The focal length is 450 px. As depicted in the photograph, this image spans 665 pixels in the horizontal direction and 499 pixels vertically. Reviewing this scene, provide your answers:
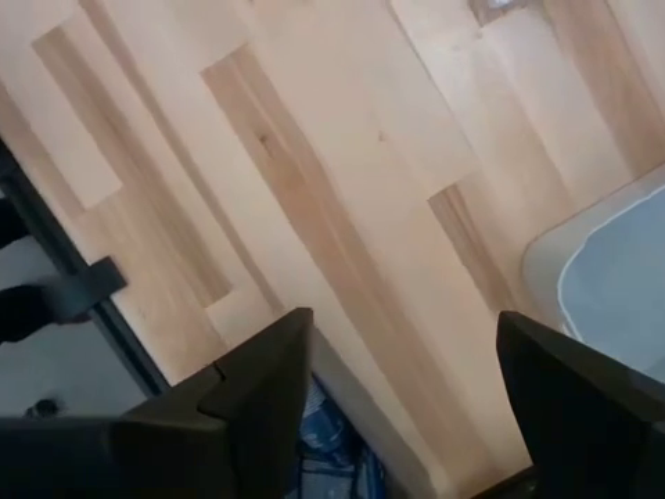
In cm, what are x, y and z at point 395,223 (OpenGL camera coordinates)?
(4.4, 1.8, -31.0)

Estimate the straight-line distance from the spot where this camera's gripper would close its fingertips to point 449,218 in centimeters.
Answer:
21.3

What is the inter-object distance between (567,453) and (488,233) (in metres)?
0.248

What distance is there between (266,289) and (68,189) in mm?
154

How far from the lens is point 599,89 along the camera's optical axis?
28.9 centimetres

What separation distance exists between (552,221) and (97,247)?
1.050 ft

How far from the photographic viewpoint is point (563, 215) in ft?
0.985

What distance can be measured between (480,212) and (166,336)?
240 mm

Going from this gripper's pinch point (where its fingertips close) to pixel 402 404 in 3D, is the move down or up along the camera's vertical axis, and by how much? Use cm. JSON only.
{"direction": "down", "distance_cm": 9.4}

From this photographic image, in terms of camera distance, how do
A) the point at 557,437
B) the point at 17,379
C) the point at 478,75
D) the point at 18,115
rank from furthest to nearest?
1. the point at 17,379
2. the point at 18,115
3. the point at 478,75
4. the point at 557,437

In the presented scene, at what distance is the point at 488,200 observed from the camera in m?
0.303

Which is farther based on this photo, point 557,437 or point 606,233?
point 606,233

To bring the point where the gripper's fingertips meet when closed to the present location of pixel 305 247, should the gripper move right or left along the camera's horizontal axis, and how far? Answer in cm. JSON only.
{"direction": "left", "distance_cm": 3.6}

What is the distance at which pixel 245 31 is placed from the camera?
0.992ft

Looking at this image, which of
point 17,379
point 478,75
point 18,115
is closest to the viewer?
point 478,75

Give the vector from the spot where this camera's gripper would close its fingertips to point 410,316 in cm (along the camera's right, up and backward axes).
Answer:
(3.8, -2.9, -20.9)

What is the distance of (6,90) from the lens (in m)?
0.319

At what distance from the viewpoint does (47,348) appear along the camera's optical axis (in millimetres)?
1195

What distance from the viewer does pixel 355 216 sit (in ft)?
1.023

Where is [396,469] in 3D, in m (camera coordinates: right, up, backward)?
(0.049, -0.165, -0.332)

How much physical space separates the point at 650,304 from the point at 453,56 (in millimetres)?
223

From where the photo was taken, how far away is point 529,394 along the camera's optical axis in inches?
3.35

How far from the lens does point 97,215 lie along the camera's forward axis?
0.325 m

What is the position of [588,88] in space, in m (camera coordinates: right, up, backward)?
(0.172, 0.109, -0.289)

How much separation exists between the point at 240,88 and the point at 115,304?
0.581 ft

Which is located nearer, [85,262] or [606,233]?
[606,233]

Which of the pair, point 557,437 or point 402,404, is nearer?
point 557,437
